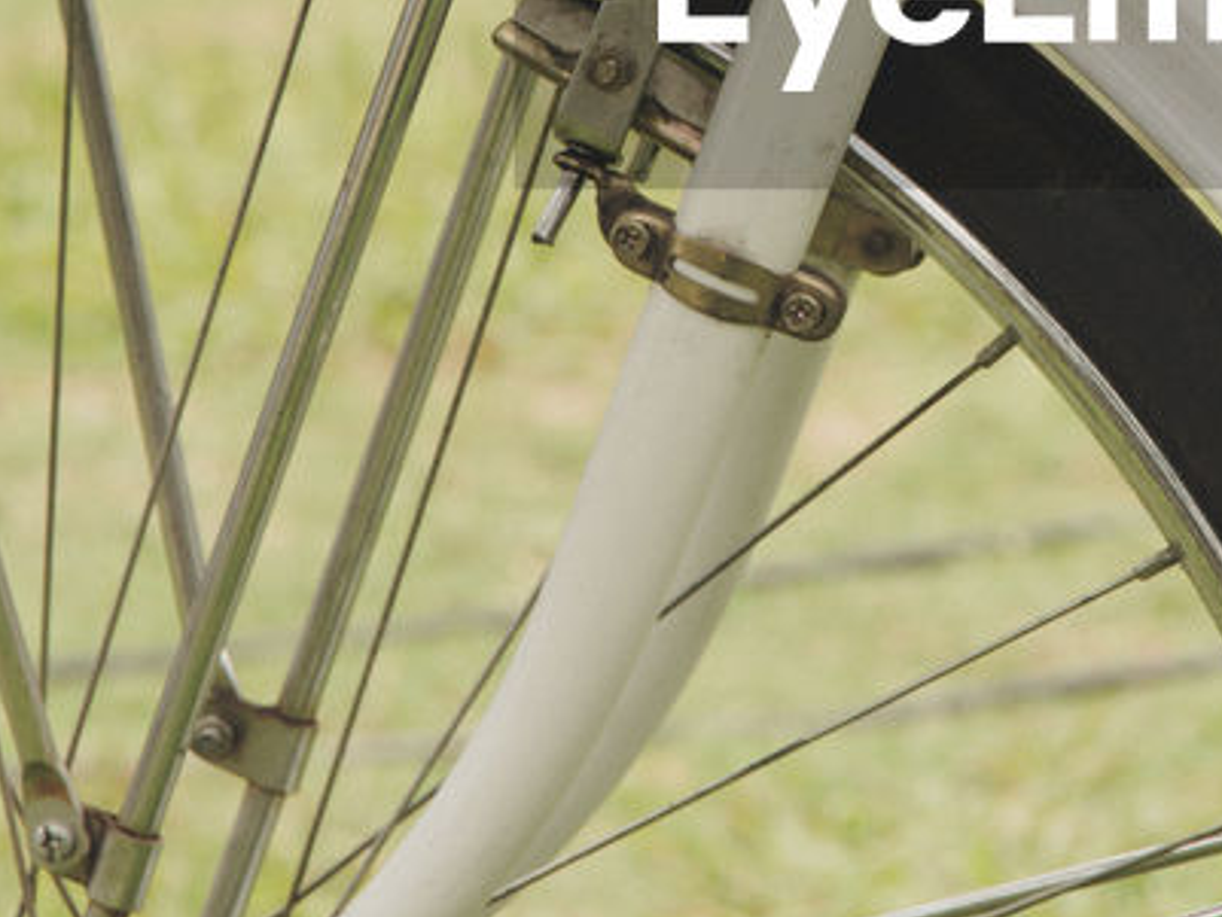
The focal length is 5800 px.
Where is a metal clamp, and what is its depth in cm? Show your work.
Pixel: (714, 269)
Edge pixels: (595, 217), (836, 324)
Span in the image = √((836 - 595)² + (324 - 217)²) = 264 px
True span ≈ 5.7 cm
Depth = focal length × true span / span in the image = 5800 × 5.7 / 264 = 125.2 cm
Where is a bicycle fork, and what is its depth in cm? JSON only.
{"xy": [595, 574], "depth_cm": 127.8}
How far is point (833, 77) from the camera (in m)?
1.239
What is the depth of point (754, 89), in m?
1.242
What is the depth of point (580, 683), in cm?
128.3
